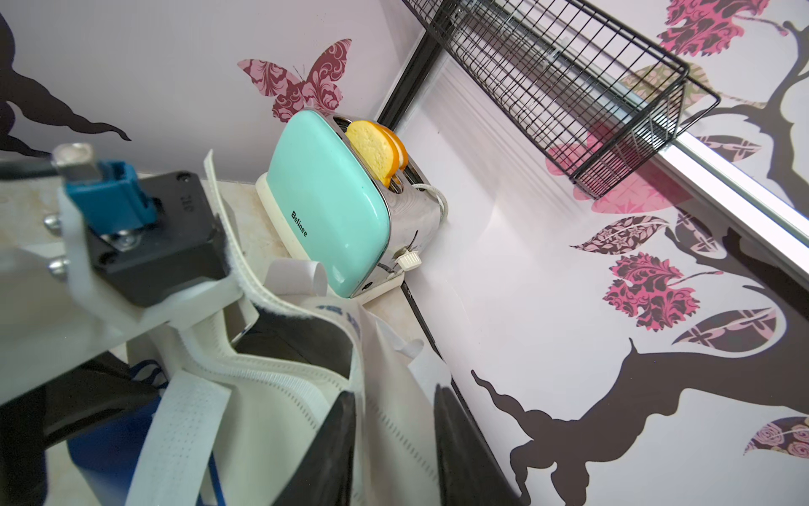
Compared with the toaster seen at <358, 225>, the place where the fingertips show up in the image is lower.
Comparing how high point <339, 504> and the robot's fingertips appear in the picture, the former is lower.
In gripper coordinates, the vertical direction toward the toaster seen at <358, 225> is down.
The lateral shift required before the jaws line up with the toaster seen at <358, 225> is 5.0 cm to the left.
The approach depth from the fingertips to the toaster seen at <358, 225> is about 27.3 cm.
